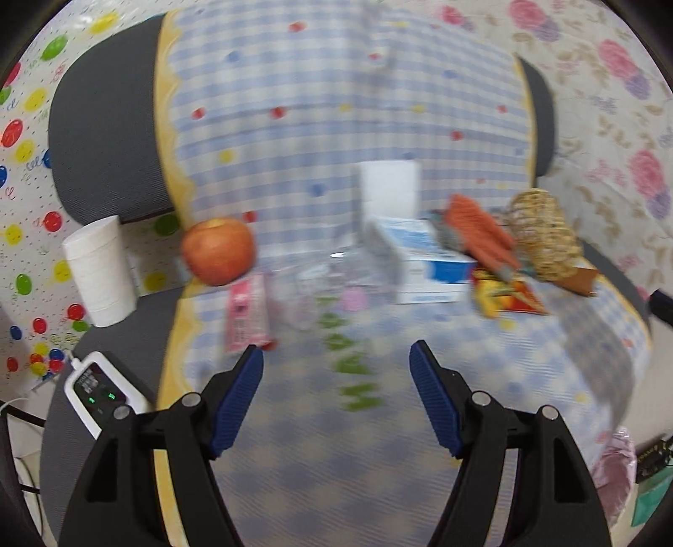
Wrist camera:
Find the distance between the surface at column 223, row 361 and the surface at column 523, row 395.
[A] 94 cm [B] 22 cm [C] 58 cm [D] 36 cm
B
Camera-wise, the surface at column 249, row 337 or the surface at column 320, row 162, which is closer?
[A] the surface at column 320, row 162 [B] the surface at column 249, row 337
B
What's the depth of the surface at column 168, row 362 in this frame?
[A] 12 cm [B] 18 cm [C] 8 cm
B
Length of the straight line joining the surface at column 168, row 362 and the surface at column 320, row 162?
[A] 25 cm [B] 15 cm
A
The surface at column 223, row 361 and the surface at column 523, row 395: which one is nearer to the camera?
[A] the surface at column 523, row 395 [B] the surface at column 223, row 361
A
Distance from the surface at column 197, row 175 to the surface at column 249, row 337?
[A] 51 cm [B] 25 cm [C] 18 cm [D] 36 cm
C
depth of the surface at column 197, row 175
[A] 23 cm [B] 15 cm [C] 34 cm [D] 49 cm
A
